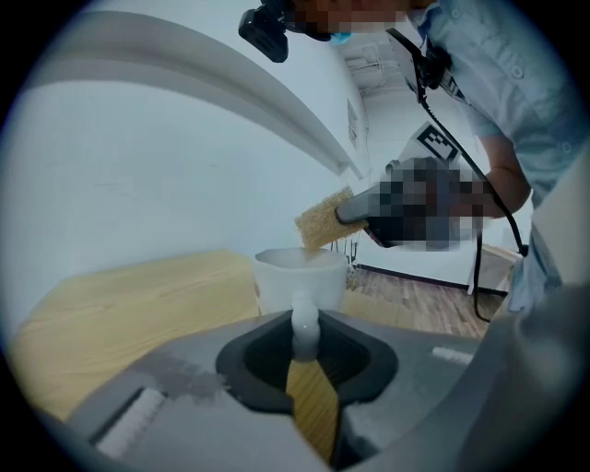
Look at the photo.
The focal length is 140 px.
The handle located at [303, 325] and point [378, 168] sit about 228.0 centimeters from each other.
The range from the camera to point [378, 168] is 172.2 centimeters.
Between the handle located at [303, 325] and point [178, 228], the lens is nearest to the handle located at [303, 325].
Between point [354, 186] and point [227, 244], the object deeper in the scene is point [354, 186].
